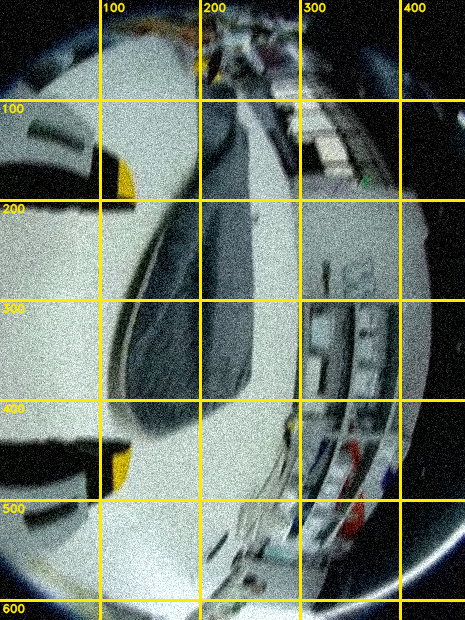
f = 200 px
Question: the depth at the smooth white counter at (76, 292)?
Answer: 12.5cm

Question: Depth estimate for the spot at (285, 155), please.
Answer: 184.6cm

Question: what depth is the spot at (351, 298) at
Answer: 228.8cm

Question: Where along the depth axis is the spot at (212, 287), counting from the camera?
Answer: 26.4cm

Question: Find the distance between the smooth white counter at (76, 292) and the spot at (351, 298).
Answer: 281.1cm

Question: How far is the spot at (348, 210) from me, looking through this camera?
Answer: 211.5cm

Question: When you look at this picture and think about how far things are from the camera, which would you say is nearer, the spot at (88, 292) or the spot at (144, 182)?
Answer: the spot at (88, 292)

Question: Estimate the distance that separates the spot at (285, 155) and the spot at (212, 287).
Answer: 268.2cm

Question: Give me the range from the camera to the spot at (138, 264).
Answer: 17.8cm

